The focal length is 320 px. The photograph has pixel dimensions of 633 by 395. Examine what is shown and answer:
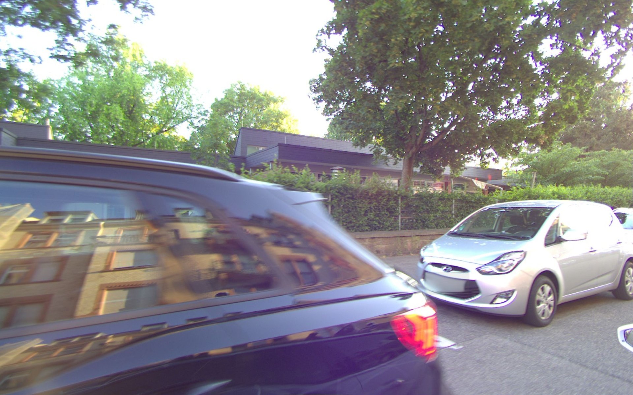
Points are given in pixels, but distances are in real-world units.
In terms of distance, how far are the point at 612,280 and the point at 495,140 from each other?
22.8ft

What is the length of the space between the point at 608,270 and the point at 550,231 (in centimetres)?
172

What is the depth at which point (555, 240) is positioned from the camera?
4528 millimetres

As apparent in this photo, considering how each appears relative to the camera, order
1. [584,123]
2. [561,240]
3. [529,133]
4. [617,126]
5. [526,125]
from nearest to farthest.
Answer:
[561,240] < [529,133] < [526,125] < [584,123] < [617,126]

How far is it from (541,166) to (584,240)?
20295 millimetres

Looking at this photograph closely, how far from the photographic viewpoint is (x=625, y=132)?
36987mm

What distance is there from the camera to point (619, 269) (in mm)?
5295

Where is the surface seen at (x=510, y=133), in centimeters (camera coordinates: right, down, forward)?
(684, -227, 1162)

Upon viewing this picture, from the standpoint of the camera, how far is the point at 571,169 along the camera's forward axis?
819 inches

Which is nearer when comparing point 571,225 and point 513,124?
point 571,225

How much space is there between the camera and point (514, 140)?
43.9ft

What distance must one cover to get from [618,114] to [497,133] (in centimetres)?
3552

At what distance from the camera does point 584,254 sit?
4.68 metres

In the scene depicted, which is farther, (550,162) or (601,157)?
(601,157)

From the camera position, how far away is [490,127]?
11398 mm

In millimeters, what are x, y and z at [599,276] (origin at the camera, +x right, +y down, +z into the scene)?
(4346, 1142, 5031)

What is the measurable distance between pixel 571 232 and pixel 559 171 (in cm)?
2070

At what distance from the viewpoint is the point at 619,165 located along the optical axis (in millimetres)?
24334

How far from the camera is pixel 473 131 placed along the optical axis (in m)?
10.8

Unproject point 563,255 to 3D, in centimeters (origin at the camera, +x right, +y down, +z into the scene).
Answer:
(339, 75, 449)

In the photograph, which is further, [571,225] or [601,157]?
[601,157]

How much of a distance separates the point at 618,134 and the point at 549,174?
2355cm

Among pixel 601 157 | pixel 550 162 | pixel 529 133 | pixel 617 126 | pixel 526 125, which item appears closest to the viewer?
pixel 529 133
